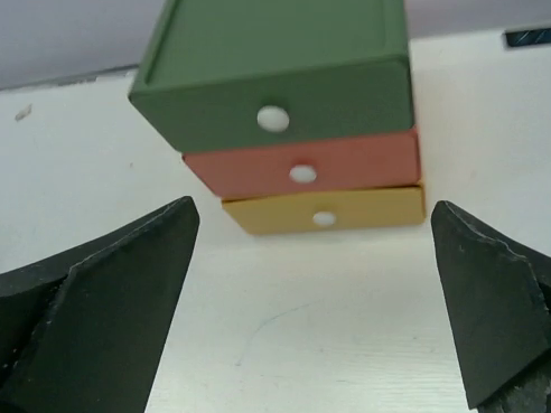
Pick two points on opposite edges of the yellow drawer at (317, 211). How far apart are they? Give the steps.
Real size ≈ 18.4 cm
Endpoints: (231, 217), (424, 204)
Size in the image = √((424 − 231)² + (217 − 204)²) = 193 px
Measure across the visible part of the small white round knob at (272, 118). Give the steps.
Real size ≈ 2.0 cm
Endpoints: (258, 115), (287, 122)
Size in the image = √((287 − 258)² + (122 − 115)²) = 30 px
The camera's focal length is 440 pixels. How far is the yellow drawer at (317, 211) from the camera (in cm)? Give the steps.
Depth = focal length × real size / size in the image = 440 × 18.4 / 193 = 41.9 cm
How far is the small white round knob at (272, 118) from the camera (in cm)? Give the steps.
Depth = focal length × real size / size in the image = 440 × 2.0 / 30 = 29.3 cm
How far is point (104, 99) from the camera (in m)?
0.66
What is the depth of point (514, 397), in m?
0.09
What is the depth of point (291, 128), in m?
0.31
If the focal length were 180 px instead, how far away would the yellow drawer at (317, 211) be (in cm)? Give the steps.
Depth = focal length × real size / size in the image = 180 × 18.4 / 193 = 17.2 cm
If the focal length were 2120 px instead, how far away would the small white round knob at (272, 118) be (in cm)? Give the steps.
Depth = focal length × real size / size in the image = 2120 × 2.0 / 30 = 141.3 cm
